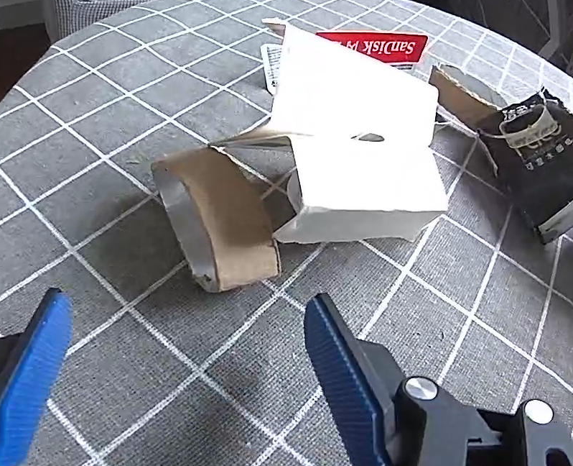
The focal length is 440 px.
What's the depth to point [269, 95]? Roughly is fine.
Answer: approx. 23 centimetres
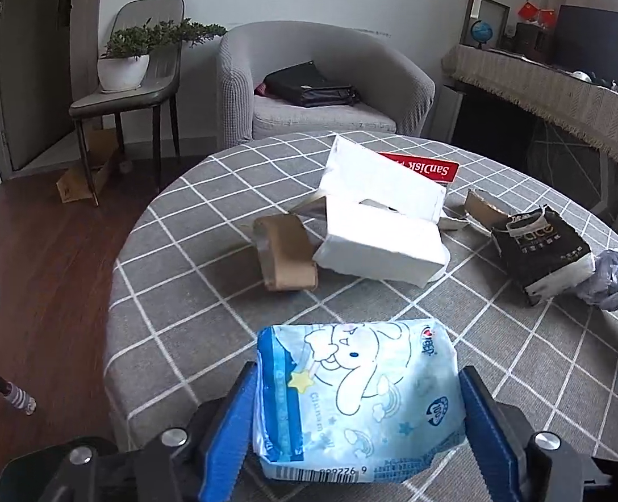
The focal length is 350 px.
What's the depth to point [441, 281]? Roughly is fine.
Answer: approx. 20 centimetres
